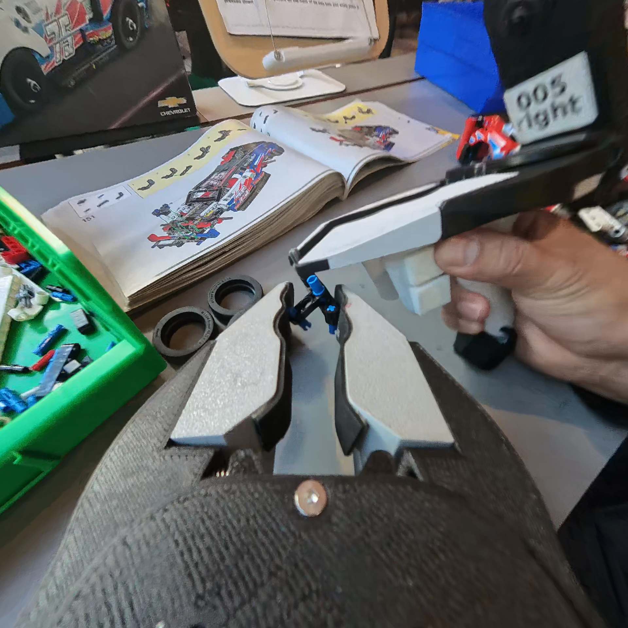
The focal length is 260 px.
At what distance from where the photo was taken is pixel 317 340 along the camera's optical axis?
0.660 ft

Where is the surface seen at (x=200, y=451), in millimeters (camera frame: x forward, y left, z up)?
(61, 26, -32)

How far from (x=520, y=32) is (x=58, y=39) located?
502mm

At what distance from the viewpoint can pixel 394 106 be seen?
488 mm

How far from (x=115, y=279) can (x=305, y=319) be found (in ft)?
0.59

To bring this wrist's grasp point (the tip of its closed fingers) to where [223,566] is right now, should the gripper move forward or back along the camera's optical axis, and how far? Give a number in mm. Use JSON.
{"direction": "back", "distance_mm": 110}

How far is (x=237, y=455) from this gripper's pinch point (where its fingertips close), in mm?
105

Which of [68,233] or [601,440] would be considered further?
[68,233]

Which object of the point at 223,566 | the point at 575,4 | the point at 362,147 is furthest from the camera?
the point at 362,147

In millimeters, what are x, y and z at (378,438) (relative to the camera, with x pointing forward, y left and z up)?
(65, -16, -31)

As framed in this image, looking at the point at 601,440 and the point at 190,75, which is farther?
the point at 190,75

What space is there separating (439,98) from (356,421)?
671mm

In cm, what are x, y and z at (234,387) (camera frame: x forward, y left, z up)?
(7.7, 2.3, -2.1)

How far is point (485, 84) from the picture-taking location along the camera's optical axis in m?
0.44

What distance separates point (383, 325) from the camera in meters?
0.10

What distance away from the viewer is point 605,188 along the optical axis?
0.15m

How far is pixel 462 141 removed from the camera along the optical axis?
357 millimetres

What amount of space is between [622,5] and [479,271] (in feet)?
0.40

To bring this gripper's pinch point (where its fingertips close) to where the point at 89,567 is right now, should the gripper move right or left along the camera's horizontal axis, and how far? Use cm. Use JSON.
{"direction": "left", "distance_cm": 3.7}

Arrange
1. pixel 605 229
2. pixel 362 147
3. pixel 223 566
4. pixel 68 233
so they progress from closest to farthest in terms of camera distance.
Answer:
1. pixel 223 566
2. pixel 605 229
3. pixel 68 233
4. pixel 362 147

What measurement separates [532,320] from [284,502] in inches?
6.51

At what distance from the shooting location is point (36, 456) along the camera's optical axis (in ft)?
0.38

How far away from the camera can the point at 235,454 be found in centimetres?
6.0

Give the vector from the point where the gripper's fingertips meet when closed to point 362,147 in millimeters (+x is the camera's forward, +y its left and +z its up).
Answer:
(161, -58, 183)

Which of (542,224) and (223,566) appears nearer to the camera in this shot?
(223,566)

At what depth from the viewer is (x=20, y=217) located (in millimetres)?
117

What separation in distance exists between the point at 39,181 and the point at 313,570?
0.48 meters
